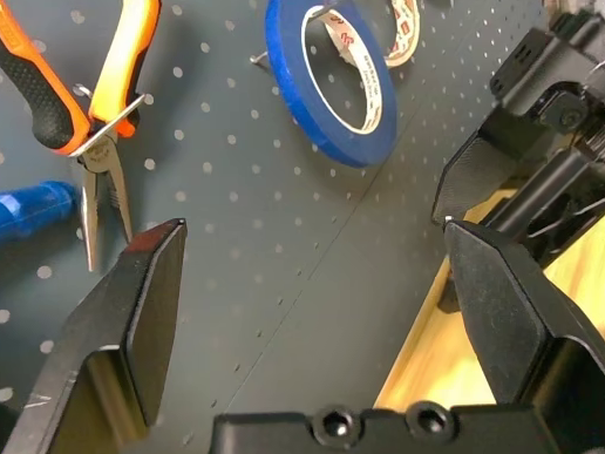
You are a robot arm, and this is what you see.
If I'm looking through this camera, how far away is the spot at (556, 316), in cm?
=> ~8.6 centimeters
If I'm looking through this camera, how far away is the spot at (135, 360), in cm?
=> ~8.1 centimeters
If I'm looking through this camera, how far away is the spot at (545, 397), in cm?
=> ~8.9 centimeters
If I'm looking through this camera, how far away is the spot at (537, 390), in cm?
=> ~8.9 centimeters
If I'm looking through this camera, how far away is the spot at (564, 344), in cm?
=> ~8.2 centimeters
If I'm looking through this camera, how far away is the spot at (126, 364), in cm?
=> ~7.9 centimeters
